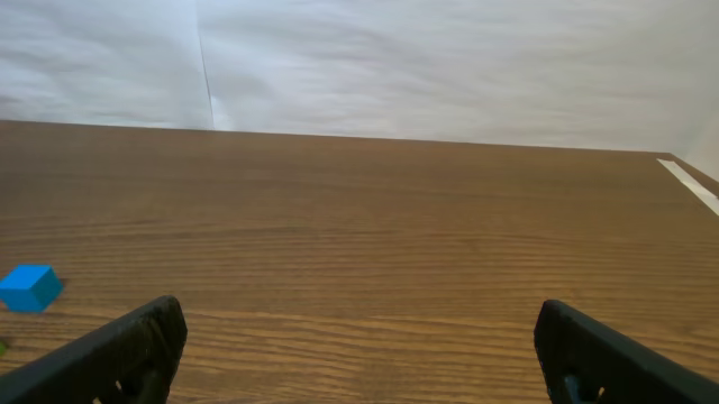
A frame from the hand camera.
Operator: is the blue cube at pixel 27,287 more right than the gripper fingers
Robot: no
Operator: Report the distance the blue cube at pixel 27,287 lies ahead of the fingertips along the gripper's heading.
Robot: 145 mm
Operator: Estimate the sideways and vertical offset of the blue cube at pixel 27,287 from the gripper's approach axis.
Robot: left 263 mm / down 120 mm
